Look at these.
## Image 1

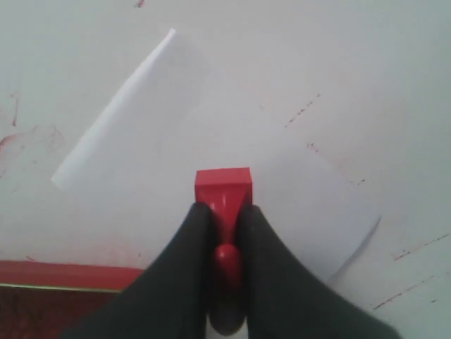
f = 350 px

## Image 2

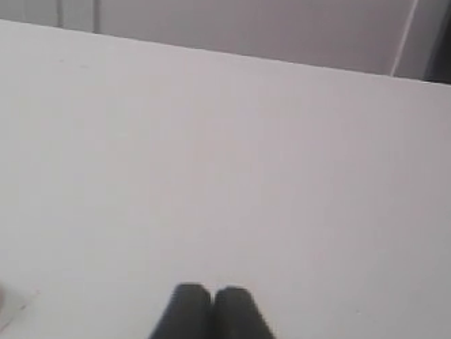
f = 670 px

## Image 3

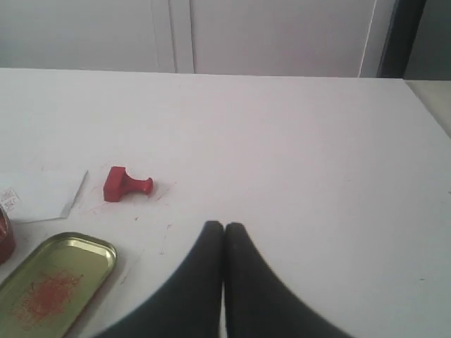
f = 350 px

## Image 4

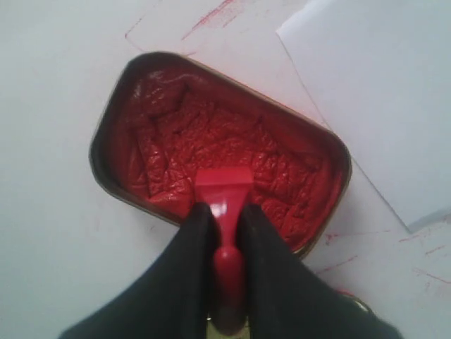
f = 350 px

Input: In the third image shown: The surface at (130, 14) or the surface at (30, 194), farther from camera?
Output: The surface at (130, 14) is more distant.
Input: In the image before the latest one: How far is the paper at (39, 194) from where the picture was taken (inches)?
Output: Roughly 17.3 inches.
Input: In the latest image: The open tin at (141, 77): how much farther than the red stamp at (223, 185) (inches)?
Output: It's 2.7 inches farther away.
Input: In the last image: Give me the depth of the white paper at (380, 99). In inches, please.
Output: I'd say 7.9 inches.
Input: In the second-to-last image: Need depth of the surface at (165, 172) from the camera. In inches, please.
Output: It's roughly 18.2 inches from the lens.
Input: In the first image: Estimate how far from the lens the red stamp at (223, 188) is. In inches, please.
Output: Close to 4.5 inches.
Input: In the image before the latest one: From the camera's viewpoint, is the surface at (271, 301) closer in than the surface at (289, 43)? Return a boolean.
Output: True
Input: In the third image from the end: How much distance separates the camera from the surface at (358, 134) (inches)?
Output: That's 24.9 inches.
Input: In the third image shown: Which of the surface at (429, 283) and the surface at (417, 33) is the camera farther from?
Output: That would be the surface at (417, 33).
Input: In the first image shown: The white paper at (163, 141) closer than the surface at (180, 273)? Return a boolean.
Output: False
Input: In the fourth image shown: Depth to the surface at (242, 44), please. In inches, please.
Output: The surface at (242, 44) sits about 7.9 inches away.
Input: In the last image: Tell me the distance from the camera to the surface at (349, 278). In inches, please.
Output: Looks like 8.4 inches.
